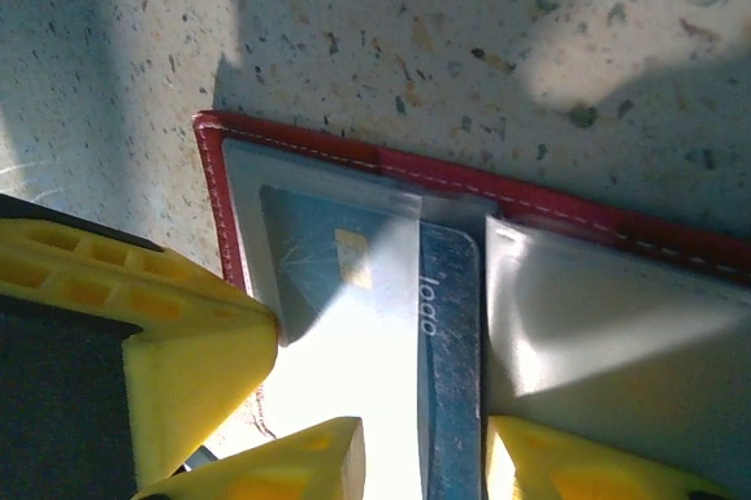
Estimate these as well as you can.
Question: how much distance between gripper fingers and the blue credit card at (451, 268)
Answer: 0.035 meters

